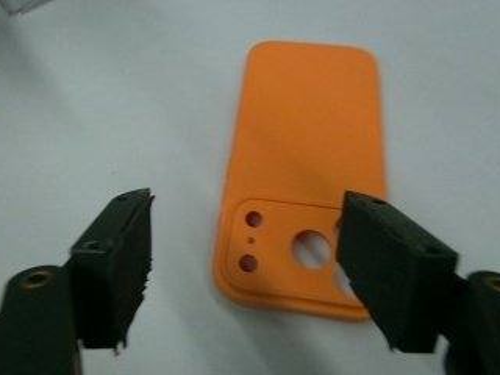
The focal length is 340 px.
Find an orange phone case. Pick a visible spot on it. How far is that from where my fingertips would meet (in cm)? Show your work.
Where the fingertips would meet: at (239, 207), depth ≈ 11.2 cm
Orange phone case: at (307, 147), depth ≈ 16.9 cm
Forward = object depth − fingertip depth = 16.9 − 11.2 = 5.7 cm
Right of the fingertips ≈ 3.8 cm
Down from the fingertips ≈ -2.6 cm
Total distance = √(forward² + right² + down²) = √(5.7² + 3.8² + (-2.6)²) = 7.3 cm
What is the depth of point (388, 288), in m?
0.07
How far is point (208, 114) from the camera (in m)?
0.20
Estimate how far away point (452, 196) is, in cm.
16.3
